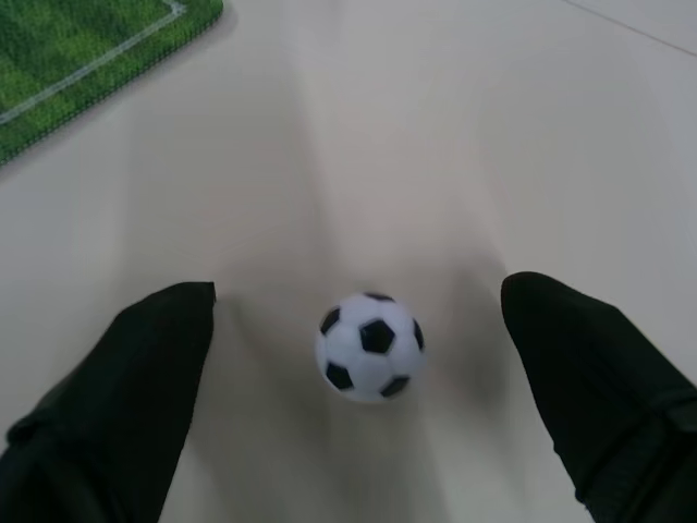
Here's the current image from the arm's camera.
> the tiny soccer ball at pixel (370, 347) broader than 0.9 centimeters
yes
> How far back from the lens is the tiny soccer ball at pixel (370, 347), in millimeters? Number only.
89
